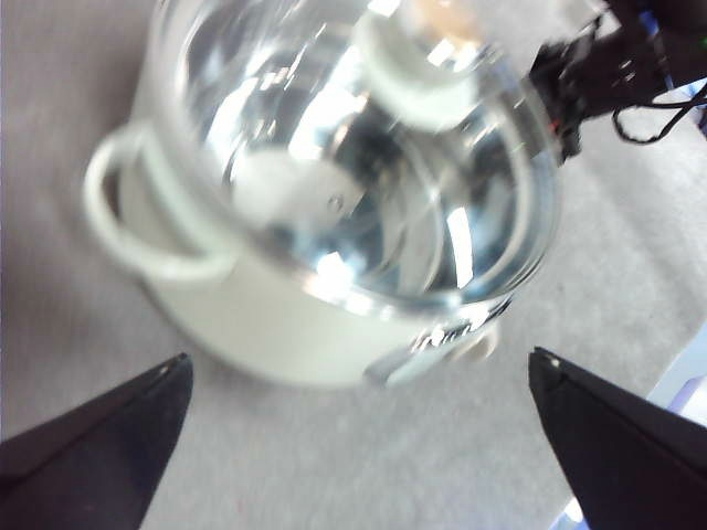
Distance and direction, both horizontal and vertical, from the gripper's aim to the lid near (371,140)? No need to be exact. Reply in plain English.
Answer:
Before approaching the lid near (371,140), the arm must first move 1 cm right and 3 cm up.
depth of the lid near (371,140)
No need to be exact. Reply in plain English.
Answer:
Along the camera's viewing axis, the lid near (371,140) is 39 cm out.
